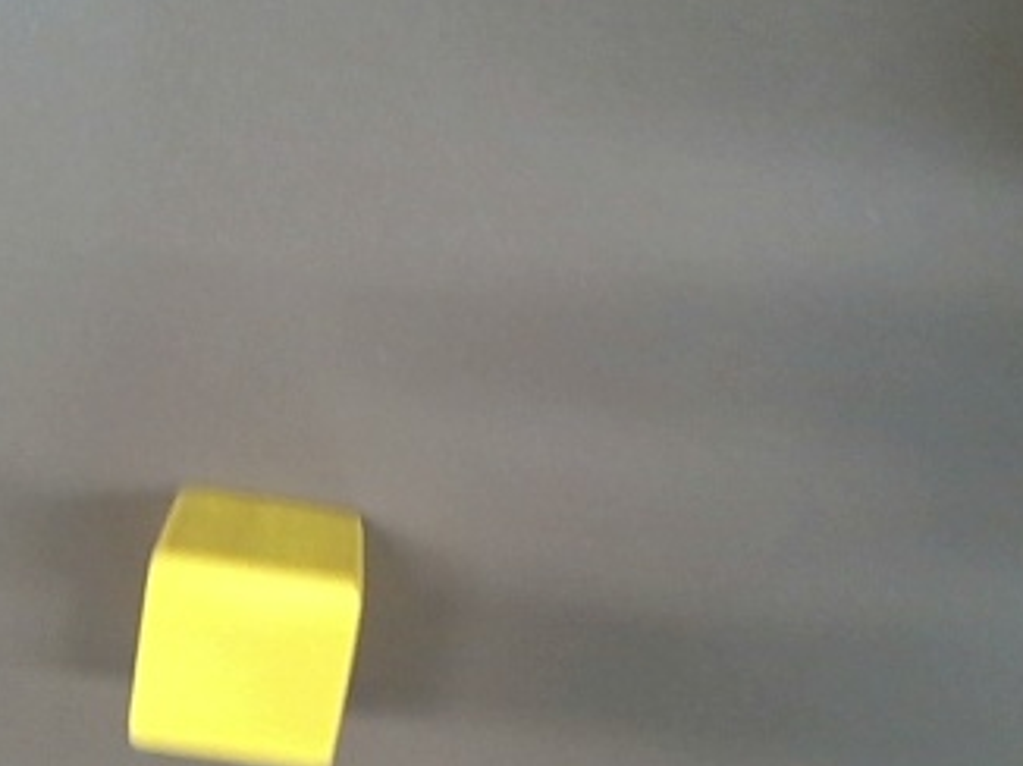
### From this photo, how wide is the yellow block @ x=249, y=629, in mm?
51 millimetres

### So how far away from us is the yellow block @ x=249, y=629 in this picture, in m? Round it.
0.28 metres

